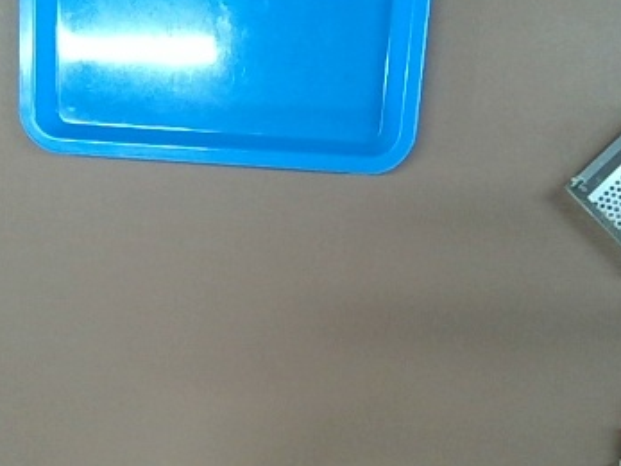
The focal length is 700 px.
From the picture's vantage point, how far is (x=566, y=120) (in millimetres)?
616

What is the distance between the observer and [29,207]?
23.80 inches

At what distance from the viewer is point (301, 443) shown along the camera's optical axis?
656mm

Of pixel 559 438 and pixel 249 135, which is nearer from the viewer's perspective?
pixel 249 135

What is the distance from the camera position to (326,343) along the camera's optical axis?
2.100 ft

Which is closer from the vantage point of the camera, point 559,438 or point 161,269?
point 161,269

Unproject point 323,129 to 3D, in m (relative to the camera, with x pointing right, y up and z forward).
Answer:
(0.010, 0.089, 0.609)

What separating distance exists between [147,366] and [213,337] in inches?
2.71

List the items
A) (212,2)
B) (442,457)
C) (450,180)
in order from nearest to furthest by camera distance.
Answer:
(212,2), (450,180), (442,457)

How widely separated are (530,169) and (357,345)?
217 mm

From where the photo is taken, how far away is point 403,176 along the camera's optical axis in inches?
24.31

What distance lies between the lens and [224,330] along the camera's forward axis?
633 millimetres

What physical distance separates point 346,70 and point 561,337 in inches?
12.19

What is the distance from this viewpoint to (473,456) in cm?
66.6

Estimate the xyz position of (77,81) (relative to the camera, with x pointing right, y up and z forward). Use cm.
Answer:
(-20.2, 13.1, 58.8)

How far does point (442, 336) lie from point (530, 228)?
12.3 cm

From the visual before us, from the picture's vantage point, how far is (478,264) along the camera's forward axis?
63.4cm

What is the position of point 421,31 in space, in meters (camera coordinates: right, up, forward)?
(0.089, 0.164, 0.578)

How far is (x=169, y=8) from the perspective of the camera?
0.582 meters

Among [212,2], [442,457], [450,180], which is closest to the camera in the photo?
[212,2]

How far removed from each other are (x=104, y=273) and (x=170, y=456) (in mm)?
188

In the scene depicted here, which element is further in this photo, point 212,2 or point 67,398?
point 67,398

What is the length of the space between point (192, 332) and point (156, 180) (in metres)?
0.143
